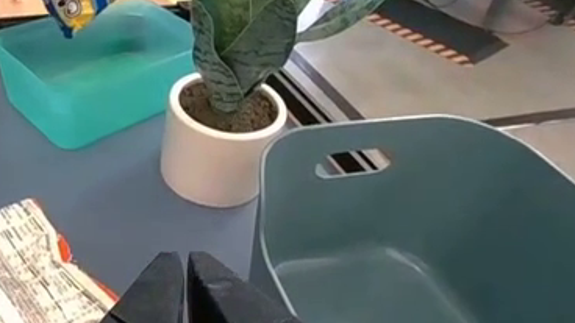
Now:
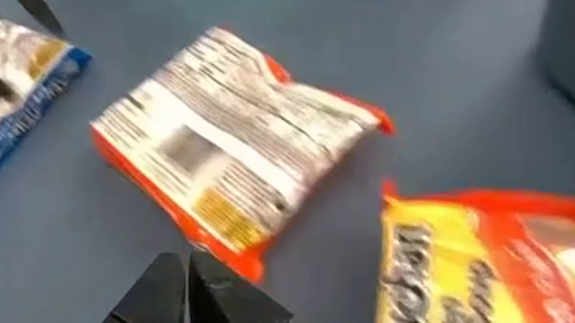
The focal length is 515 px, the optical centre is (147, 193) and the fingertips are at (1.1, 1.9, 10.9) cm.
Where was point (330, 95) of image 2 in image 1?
[93, 282]
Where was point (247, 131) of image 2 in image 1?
[18, 295]
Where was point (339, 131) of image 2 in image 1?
[87, 314]
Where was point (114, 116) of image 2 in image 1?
out of view
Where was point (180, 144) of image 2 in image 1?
out of view
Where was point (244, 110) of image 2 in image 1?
[23, 275]
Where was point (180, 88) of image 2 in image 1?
out of view
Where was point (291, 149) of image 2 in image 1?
[46, 319]
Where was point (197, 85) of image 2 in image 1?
out of view
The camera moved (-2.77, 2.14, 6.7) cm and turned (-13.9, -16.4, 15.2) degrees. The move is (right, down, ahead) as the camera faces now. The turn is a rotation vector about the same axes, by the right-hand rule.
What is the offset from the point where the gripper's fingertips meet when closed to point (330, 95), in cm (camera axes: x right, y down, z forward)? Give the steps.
Same point in image 1: (93, 282)
Lens distortion: small
Without the rotation = (93, 282) rotated by (13.9, 16.4, -15.2) degrees = (249, 148)
Parallax in x = 249 - 330 = -81 px
Pixels from centre = 249 - 147 = 102 px
Depth = (focal length * move right - pixels from centre * move ahead) / parallax = (515 * (-2.77) - 102 * 6.7) / (-81) = (-1426.55 - 683.4) / (-81) = -2109.95 / (-81) = 26.0 cm
Right of the camera = (x - centre x) * depth / focal length = (330 - 147) * 26.0 / 515 = 9.2 cm
Down from the camera = (y - centre y) * depth / focal length = (95 - 193) * 26.0 / 515 = -4.9 cm
Offset = (right, down, depth) - fingertips = (9.2, -4.9, 26.0) - (1.1, 1.9, 10.9) = (8.1, -6.8, 15.1) cm
Between the fingers? no
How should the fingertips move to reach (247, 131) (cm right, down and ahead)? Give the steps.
Same point in image 1: (18, 295)
Lens distortion: small
Without the rotation = (18, 295) rotated by (13.9, 16.4, -15.2) degrees = (182, 178)
Parallax in x = 182 - 247 = -65 px
Pixels from centre = 182 - 147 = 35 px
Depth = (focal length * move right - pixels from centre * move ahead) / parallax = (515 * (-2.77) - 35 * 6.7) / (-65) = (-1426.55 - 234.5) / (-65) = -1661.05 / (-65) = 25.6 cm
Right of the camera = (x - centre x) * depth / focal length = (247 - 147) * 25.6 / 515 = 5.0 cm
Down from the camera = (y - centre y) * depth / focal length = (131 - 193) * 25.6 / 515 = -3.1 cm
Offset = (right, down, depth) - fingertips = (5.0, -3.1, 25.6) - (1.1, 1.9, 10.9) = (3.9, -5.0, 14.7) cm
Between the fingers? no
